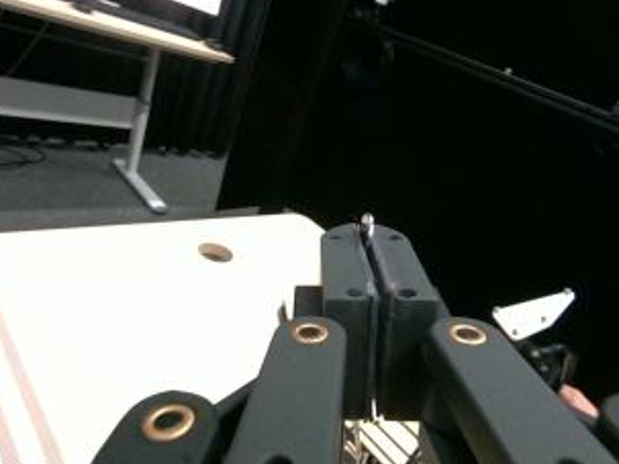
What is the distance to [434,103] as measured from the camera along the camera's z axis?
151.4cm

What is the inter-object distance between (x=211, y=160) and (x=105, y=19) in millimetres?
1334

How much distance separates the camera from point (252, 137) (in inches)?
68.73

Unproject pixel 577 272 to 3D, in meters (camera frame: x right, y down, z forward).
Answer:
(0.763, 0.117, 1.237)

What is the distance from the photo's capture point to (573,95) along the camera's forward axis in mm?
1221

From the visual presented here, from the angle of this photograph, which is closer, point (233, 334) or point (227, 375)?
point (227, 375)

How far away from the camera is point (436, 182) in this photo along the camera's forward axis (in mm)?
1521

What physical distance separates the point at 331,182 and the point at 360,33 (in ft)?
1.92

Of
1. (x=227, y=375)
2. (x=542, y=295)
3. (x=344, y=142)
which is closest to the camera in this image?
(x=227, y=375)

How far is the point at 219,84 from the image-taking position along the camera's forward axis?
8.593 feet

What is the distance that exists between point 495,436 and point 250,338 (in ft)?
1.49

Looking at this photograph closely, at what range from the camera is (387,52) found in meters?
1.62

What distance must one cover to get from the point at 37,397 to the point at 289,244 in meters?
0.42

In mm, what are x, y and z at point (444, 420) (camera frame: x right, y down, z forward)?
(22, 31, 71)

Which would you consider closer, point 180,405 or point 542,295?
point 180,405

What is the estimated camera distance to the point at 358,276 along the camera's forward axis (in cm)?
8.7

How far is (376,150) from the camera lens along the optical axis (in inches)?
66.44

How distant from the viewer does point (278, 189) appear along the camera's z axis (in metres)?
1.88

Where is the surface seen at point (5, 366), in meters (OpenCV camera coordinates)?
(-0.242, 0.107, 0.357)

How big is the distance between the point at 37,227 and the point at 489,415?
1.88m

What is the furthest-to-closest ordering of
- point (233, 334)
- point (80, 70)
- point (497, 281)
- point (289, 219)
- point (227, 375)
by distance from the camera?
1. point (80, 70)
2. point (497, 281)
3. point (289, 219)
4. point (233, 334)
5. point (227, 375)

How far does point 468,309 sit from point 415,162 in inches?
21.31

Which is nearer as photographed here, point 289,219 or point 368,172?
point 289,219
